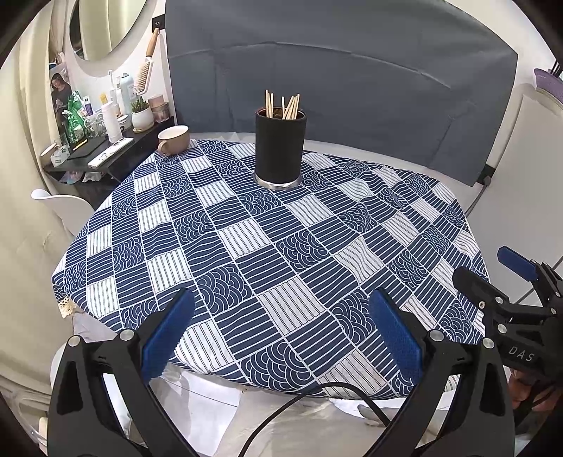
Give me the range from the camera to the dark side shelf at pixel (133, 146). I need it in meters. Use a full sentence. The estimated depth of the dark side shelf at pixel (133, 146) from the camera is 0.52 m.
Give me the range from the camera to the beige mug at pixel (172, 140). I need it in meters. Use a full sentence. The estimated depth of the beige mug at pixel (172, 140) from the camera is 0.53 m.
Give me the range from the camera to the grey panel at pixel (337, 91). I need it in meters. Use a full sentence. The estimated depth of the grey panel at pixel (337, 91) from the camera is 0.52 m.
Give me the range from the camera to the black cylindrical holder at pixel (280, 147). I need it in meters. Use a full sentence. The estimated depth of the black cylindrical holder at pixel (280, 147) from the camera is 0.41 m.
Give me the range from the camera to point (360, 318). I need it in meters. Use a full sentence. The estimated depth of point (360, 318) from the camera is 0.29 m.
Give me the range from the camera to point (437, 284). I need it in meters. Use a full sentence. The estimated depth of point (437, 284) from the camera is 0.33 m.
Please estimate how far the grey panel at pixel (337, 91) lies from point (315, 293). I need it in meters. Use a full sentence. A string stretched from the grey panel at pixel (337, 91) to point (315, 293) would measure 0.54 m.
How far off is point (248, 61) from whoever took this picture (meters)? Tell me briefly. The picture puts point (248, 61) at a depth of 0.49 m.
